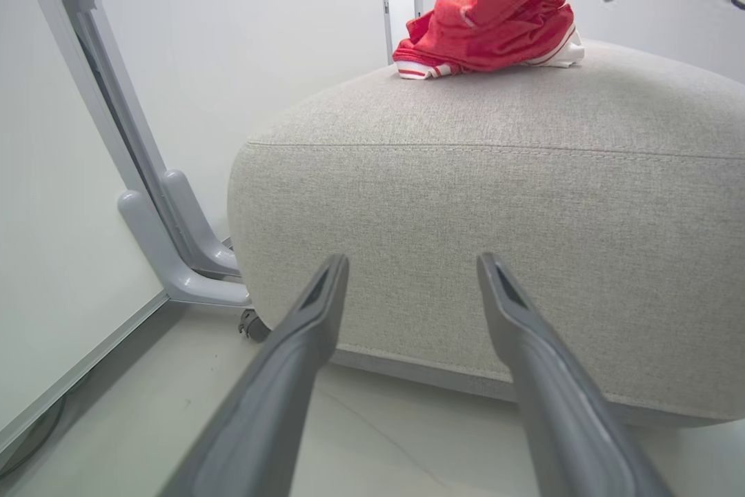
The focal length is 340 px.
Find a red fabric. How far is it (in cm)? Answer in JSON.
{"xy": [485, 35], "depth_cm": 29.5}
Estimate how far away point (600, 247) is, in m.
0.229
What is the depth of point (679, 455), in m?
0.348
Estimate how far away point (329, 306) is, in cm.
8.3
